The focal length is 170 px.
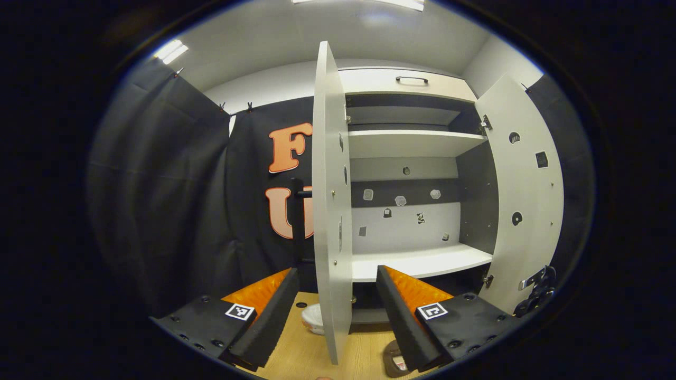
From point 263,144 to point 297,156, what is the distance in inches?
10.61

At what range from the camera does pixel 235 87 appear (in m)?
1.09

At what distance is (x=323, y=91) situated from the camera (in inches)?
8.11

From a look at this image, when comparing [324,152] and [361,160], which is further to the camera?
[361,160]

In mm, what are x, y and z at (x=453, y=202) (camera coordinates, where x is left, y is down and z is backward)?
(-569, 53, -690)

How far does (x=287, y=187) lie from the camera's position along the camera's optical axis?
92.7cm

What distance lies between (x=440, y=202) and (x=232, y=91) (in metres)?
1.93

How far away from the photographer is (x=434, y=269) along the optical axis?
0.41 m

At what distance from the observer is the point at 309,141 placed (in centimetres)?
93.5

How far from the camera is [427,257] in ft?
1.71

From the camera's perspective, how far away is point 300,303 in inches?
26.71

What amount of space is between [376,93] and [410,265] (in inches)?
27.50

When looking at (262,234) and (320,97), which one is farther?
(262,234)

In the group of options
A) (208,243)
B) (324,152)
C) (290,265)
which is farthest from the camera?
(290,265)

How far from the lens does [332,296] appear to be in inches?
7.70

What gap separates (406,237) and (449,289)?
1.165 feet

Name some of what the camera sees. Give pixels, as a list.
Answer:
- slipper (396,361)

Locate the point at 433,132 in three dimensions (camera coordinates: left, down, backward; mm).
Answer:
(-326, -232, -472)
